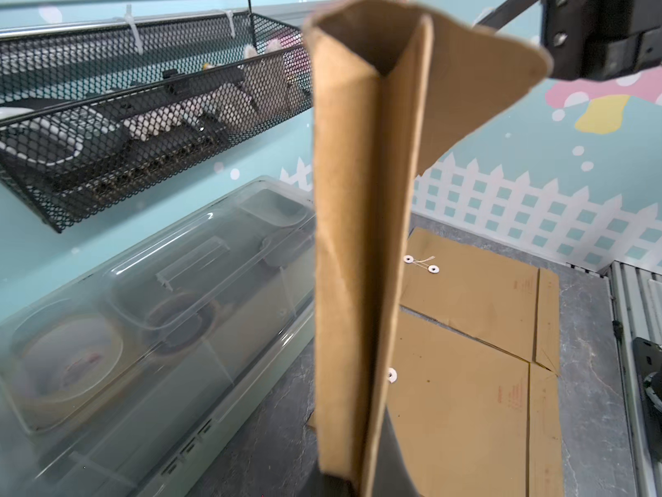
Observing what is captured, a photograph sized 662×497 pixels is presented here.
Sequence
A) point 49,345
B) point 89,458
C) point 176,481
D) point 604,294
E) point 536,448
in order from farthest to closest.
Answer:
1. point 604,294
2. point 536,448
3. point 176,481
4. point 49,345
5. point 89,458

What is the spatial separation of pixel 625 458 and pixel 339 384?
0.555 m

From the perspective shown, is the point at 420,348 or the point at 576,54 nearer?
the point at 576,54

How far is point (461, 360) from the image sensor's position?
1.528 feet

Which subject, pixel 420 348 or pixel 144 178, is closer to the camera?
pixel 144 178

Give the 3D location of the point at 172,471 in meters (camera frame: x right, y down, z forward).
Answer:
(-0.157, 0.209, 0.303)

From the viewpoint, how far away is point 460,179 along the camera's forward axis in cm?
71.9

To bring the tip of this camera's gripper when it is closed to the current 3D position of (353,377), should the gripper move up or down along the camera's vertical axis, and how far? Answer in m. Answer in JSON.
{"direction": "up", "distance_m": 0.021}

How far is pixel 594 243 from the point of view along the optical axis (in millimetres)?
599

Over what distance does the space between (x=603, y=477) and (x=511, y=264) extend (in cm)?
37.3

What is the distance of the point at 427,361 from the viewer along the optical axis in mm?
472

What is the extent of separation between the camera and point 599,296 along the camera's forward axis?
0.533 metres

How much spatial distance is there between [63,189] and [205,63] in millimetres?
287

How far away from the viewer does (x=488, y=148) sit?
2.079 ft

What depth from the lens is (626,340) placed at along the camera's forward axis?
46.1 centimetres

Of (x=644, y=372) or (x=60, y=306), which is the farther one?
(x=644, y=372)

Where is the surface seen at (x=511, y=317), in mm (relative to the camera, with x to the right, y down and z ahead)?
(355, 126, 514)

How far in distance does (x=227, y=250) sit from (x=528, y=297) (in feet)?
1.891

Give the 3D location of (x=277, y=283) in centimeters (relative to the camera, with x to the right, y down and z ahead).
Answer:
(-6.7, 4.2, 36.9)

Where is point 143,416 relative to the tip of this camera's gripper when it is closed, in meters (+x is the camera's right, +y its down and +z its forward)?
(-0.179, 0.094, 0.180)

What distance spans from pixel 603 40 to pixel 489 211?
0.627 metres

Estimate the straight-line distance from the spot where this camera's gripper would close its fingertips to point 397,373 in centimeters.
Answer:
40.8

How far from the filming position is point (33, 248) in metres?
0.373

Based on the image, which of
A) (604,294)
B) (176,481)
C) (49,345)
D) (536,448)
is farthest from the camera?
(604,294)

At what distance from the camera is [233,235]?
15.87 inches

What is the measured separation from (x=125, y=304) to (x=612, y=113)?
2.696 feet

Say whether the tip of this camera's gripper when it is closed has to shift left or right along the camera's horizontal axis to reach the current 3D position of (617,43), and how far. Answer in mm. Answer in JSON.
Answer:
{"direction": "right", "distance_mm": 157}
